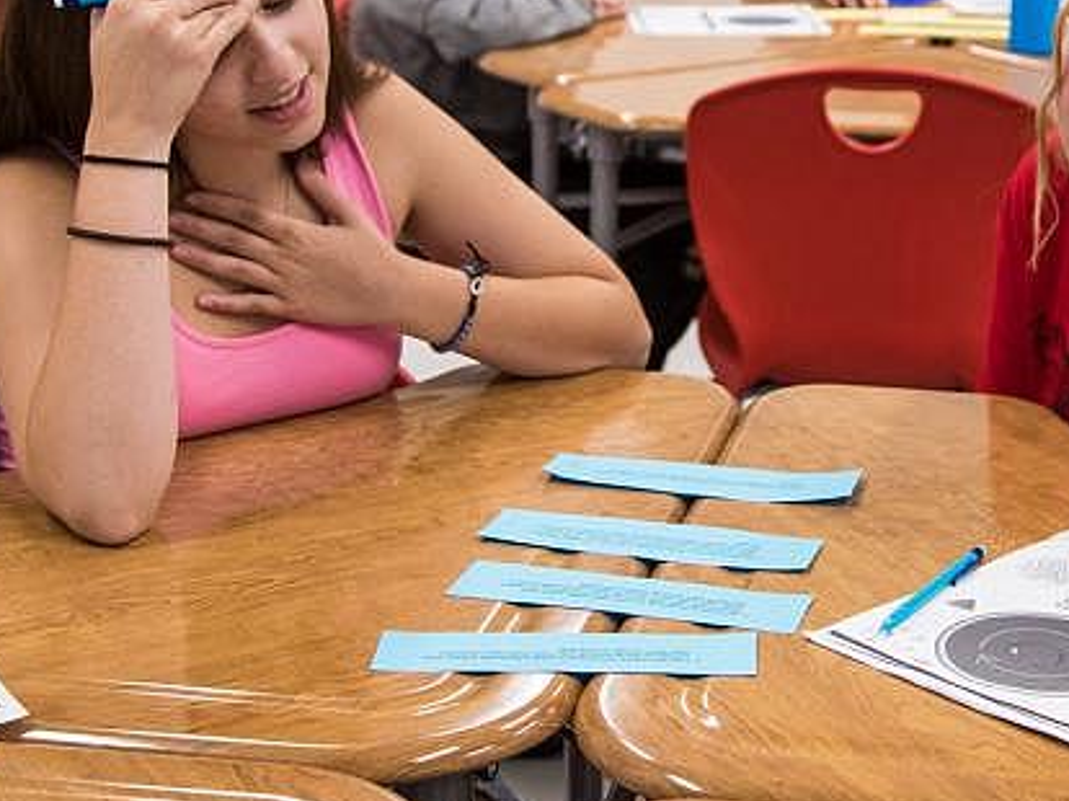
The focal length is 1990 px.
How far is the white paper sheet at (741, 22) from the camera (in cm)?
323.1
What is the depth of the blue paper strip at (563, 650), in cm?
119.8
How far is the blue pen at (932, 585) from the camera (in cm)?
129.4
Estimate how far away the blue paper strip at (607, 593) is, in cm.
127.4
